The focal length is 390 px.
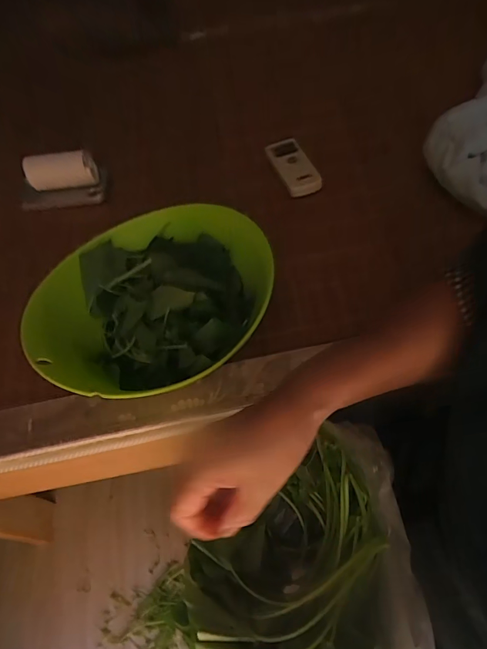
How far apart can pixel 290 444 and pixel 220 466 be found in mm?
52

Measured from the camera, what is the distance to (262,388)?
498 millimetres

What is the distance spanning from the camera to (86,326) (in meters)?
0.541

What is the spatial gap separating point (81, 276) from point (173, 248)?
0.417 ft

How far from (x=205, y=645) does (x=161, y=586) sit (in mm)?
593

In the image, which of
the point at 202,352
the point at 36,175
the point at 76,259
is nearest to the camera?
the point at 202,352

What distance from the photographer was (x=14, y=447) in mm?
497

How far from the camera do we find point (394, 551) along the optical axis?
12.23 inches

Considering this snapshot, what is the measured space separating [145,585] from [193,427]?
1.836ft

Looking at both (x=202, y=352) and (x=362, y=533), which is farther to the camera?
(x=202, y=352)

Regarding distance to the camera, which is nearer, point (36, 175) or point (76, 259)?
point (76, 259)

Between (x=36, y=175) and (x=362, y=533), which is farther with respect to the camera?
(x=36, y=175)

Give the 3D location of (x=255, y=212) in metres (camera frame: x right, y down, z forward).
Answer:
(0.033, -0.160, 0.719)

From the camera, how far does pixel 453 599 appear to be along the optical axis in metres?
0.255

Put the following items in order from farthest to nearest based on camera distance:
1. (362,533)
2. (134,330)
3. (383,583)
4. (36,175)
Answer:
(36,175)
(134,330)
(362,533)
(383,583)

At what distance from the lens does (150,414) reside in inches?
19.47

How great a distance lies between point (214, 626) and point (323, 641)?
9.6cm

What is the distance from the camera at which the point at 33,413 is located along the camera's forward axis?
533mm

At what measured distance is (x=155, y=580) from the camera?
0.783 meters

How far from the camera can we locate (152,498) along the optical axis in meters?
0.862

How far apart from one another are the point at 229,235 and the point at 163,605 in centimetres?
73.1

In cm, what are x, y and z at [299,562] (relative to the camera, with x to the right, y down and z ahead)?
(6.4, 26.9, 37.3)

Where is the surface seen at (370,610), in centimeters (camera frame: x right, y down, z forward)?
(11.6, 26.2, 28.4)
